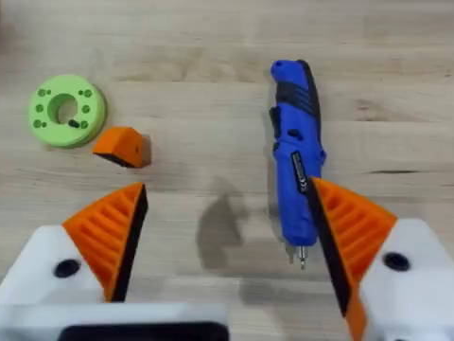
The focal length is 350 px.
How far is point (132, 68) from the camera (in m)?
0.43
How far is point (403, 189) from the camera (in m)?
0.39
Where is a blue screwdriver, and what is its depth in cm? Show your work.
Location: (298, 152)
Endpoints: (291, 61), (308, 247)
Span in pixels = √((308 - 291)² + (247 - 61)²) = 187 px
Physical span ≈ 20.0 cm
Distance from the camera = focal length · physical span / span in pixels = 350 · 20.0 / 187 = 37.4 cm
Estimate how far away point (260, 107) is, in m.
0.41
